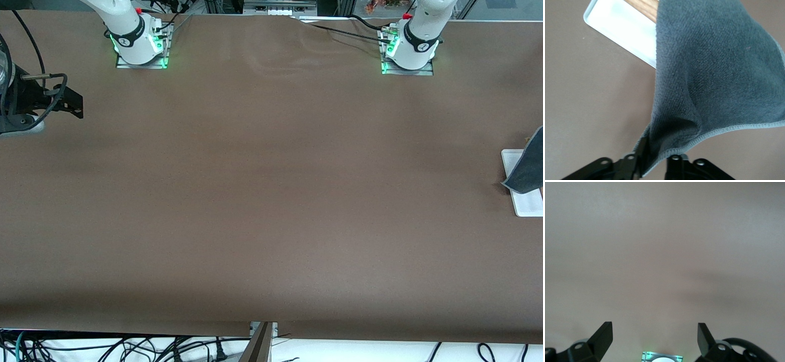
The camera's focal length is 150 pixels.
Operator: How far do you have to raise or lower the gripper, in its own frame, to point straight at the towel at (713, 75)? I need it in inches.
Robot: Up by 3.1 in.
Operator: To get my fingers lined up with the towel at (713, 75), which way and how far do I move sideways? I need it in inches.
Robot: Right by 2.2 in.
